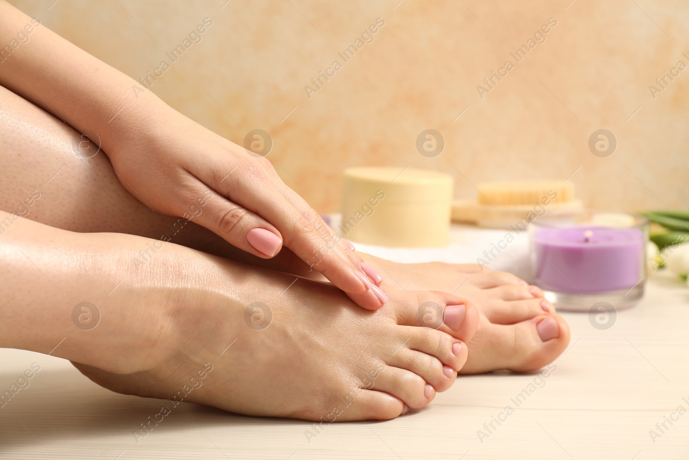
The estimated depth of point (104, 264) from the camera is 43.9 centimeters.
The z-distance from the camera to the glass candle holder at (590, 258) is 68.3 centimeters.
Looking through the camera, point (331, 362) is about 49.3 centimeters away.
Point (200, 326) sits 46.8 centimeters from the camera.
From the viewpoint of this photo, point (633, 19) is 94.5 centimeters away.
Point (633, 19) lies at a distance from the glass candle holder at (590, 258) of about 36.8 centimeters.
